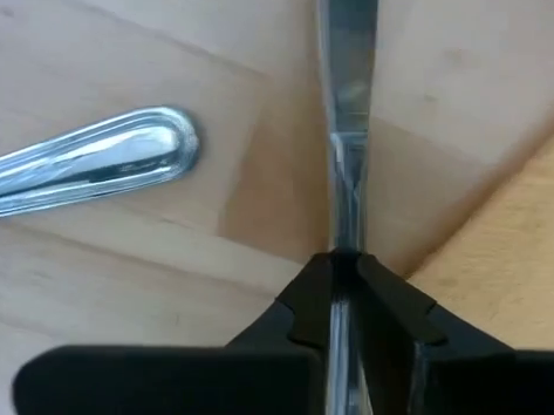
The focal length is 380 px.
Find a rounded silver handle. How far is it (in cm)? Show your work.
Position in the image: (72, 169)
Opposite edges: (48, 140), (64, 204)
Span in pixels = sqrt((64 - 48)^2 + (204 - 140)^2) = 66 px
Real span ≈ 1.7 cm
Depth = focal length * real span / span in pixels = 380 * 1.7 / 66 = 9.8 cm
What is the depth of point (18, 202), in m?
0.102
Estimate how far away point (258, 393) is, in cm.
3.6
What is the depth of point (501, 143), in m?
0.108
